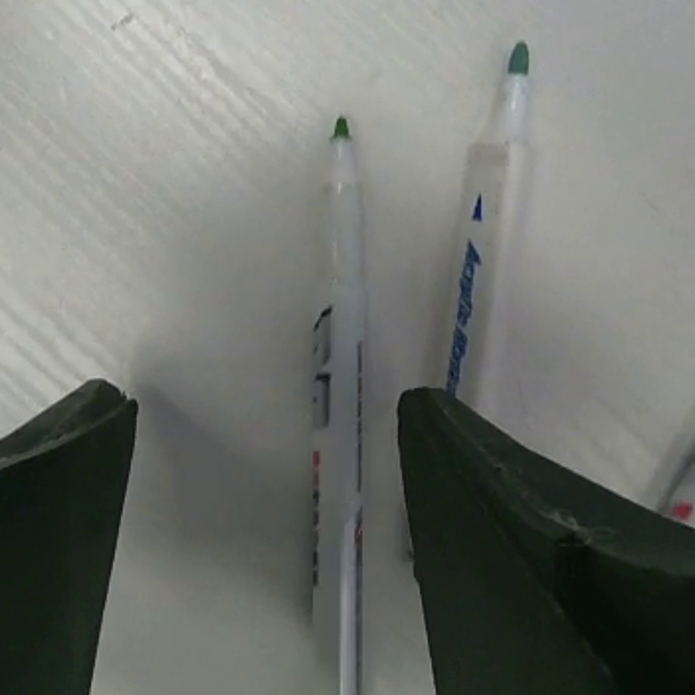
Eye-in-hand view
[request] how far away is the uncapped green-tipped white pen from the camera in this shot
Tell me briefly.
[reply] Roughly 0.164 metres.
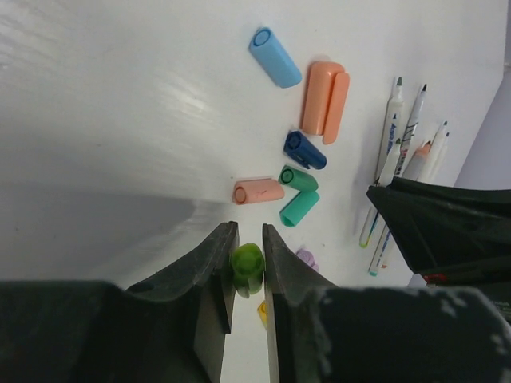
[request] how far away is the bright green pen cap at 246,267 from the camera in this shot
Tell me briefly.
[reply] Roughly 0.121 metres.
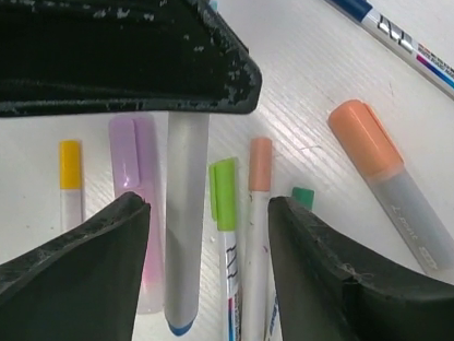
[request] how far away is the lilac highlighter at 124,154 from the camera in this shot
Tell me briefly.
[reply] Roughly 0.250 metres.
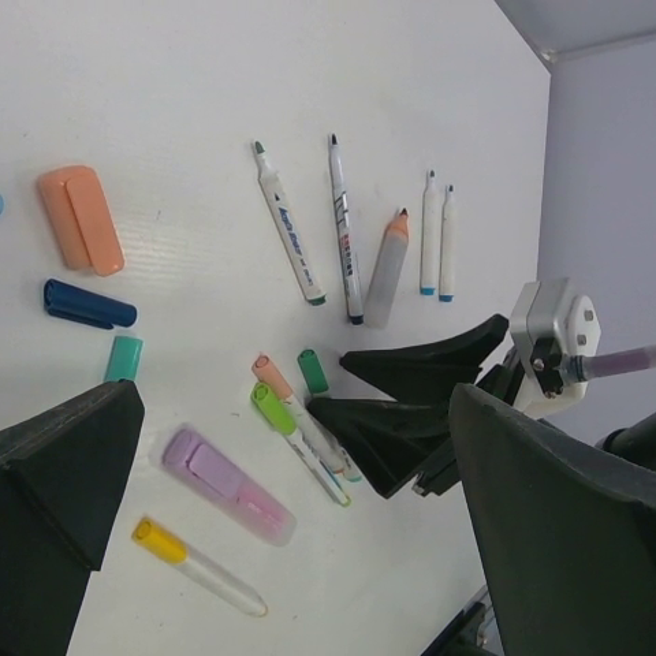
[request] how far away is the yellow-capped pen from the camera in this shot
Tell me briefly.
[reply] Roughly 0.290 metres.
